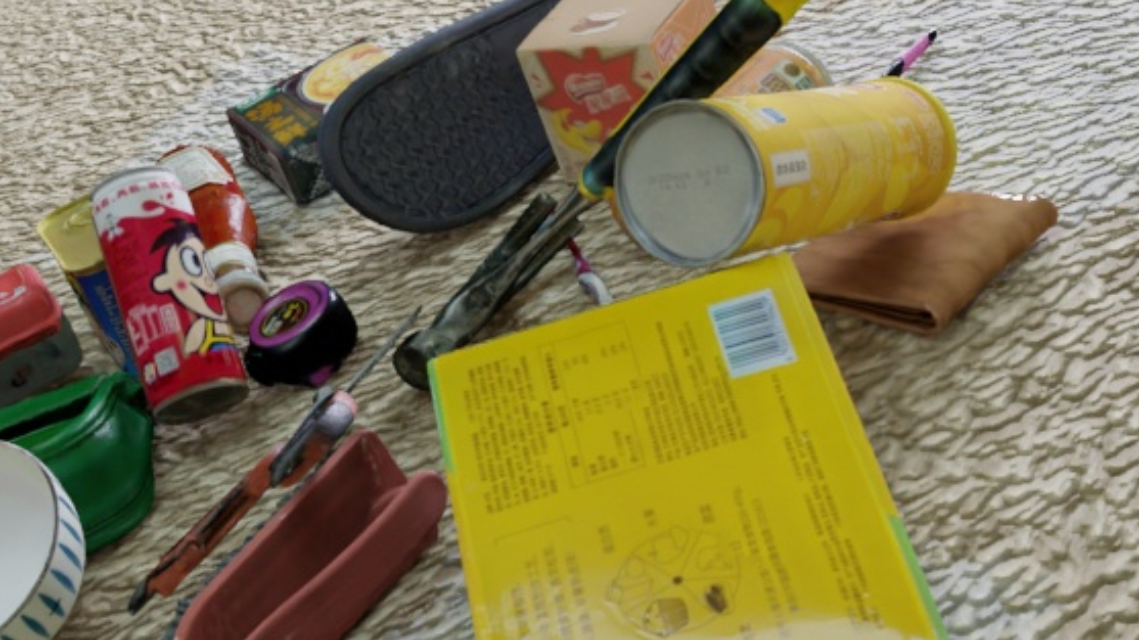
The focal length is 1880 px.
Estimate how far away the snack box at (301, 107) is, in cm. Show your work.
Opposite edges: (235, 136), (388, 52)
Physical size across the view ≈ 11.8 cm
Size in the image = √((388 - 235)² + (136 - 52)²) = 175 px
Distance = focal length × physical size / size in the image = 1880 × 11.8 / 175 = 126.8 cm
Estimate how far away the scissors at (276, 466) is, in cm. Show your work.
Opposite edges: (419, 312), (132, 612)
Physical size across the view ≈ 19.6 cm
Size in the image = √((419 - 132)² + (612 - 312)²) = 415 px
Distance = focal length × physical size / size in the image = 1880 × 19.6 / 415 = 88.8 cm
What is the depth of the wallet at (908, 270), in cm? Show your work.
Opposite edges: (812, 301), (1058, 213)
Physical size across the view ≈ 12.9 cm
Size in the image = √((1058 - 812)² + (301 - 213)²) = 261 px
Distance = focal length × physical size / size in the image = 1880 × 12.9 / 261 = 92.9 cm
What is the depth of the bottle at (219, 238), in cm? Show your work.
Opposite edges: (171, 148), (250, 325)
Physical size across the view ≈ 11.8 cm
Size in the image = √((250 - 171)² + (325 - 148)²) = 194 px
Distance = focal length × physical size / size in the image = 1880 × 11.8 / 194 = 114.4 cm
